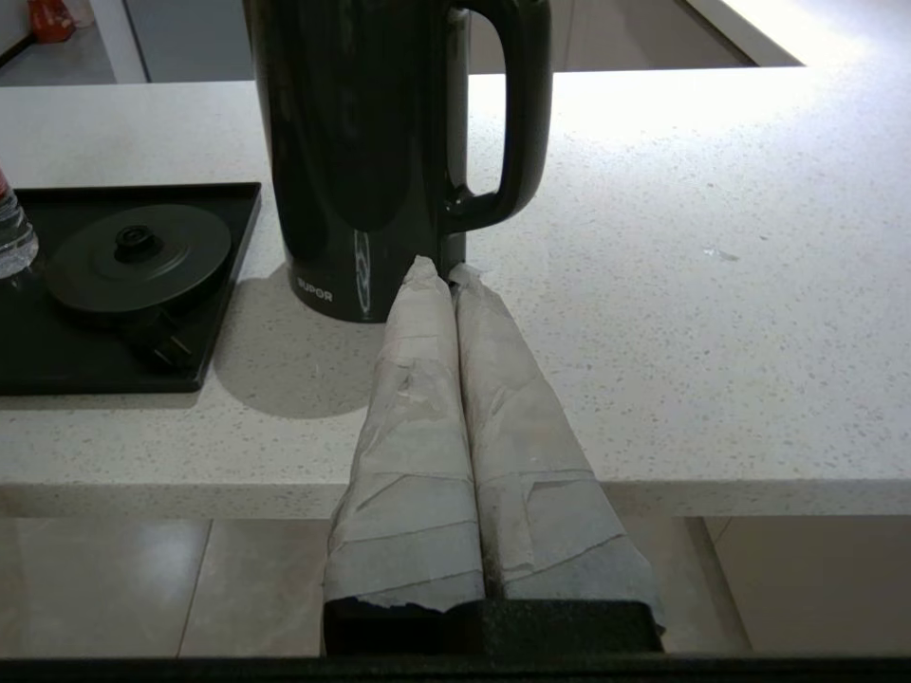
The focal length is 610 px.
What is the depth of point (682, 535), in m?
1.265
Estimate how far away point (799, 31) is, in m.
0.796
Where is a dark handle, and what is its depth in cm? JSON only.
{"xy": [526, 105], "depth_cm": 30.4}
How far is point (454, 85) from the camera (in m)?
0.337
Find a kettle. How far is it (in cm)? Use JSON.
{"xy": [362, 60], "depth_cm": 31.1}
